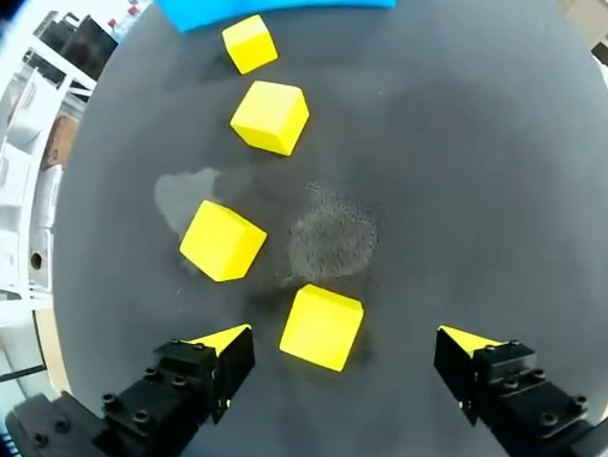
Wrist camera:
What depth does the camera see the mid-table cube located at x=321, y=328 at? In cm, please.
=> Roughly 10.5 centimetres from the viewpoint.
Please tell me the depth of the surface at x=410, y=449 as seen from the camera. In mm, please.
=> The camera is 110 millimetres from the surface at x=410, y=449.
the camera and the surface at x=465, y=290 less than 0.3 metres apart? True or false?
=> true
